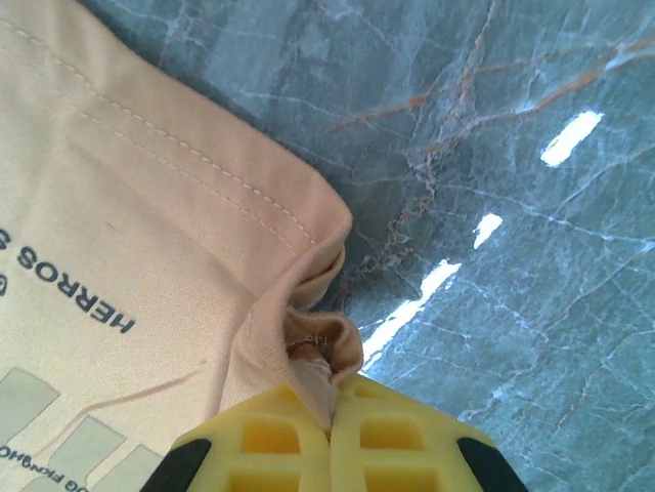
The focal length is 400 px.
Which is at less depth: pixel (137, 312) or pixel (574, 152)?
pixel (574, 152)

What is the Euclidean distance between pixel (451, 365) and the bunched hem at (317, 338)?
4.3cm

What's the range from the camera to pixel (339, 333)?
9.8cm

How far away does the bunched hem at (317, 338) sit from the point where this was shot?
9.8cm

Okay, how far behind pixel (586, 323) does pixel (540, 476) sit?
2.6cm

Distance of pixel (549, 261) from the lens?
9.7cm

